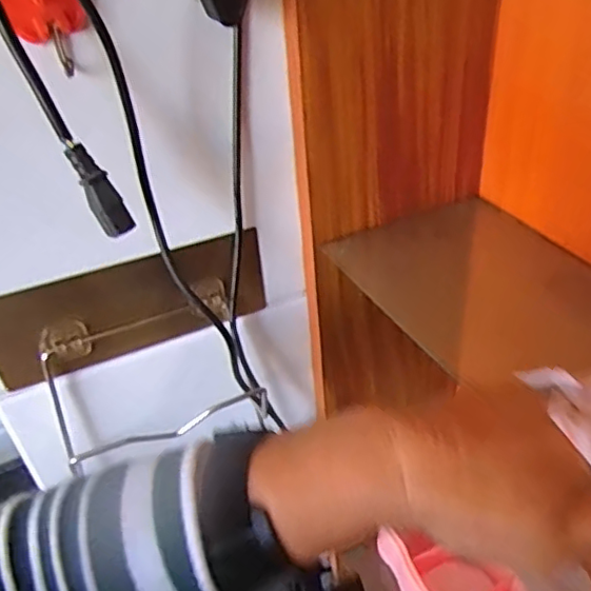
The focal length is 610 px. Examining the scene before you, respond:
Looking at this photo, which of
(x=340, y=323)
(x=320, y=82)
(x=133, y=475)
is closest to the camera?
(x=133, y=475)

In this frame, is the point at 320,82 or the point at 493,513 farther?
the point at 320,82

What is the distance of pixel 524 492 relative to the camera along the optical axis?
0.239m

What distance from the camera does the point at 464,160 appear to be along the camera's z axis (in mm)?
505

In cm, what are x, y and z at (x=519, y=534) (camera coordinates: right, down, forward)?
(8.9, 9.5, 23.2)

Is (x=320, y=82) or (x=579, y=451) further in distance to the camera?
(x=320, y=82)

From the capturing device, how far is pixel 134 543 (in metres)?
0.260

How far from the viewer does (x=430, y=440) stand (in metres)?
0.253

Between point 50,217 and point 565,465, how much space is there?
1.534 ft

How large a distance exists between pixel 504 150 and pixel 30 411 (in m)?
0.412

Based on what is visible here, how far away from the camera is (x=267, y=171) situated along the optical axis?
45.4 cm

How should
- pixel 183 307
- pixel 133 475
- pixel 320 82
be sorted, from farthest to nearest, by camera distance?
pixel 183 307 → pixel 320 82 → pixel 133 475

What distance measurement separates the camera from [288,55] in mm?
406

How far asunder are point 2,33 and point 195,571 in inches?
10.62

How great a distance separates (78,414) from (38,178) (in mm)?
190

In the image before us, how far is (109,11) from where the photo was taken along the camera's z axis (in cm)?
35.9

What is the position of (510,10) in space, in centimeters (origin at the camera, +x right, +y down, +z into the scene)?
(15.4, -20.3, 42.5)

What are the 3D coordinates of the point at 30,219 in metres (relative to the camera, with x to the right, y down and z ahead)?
(-0.221, -0.064, 0.552)

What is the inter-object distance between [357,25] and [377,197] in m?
0.130

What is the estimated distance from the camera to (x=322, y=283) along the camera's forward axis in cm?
50.8

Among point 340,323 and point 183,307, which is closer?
point 183,307

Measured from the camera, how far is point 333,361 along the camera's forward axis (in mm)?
546

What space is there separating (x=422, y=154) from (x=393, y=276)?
0.102 meters
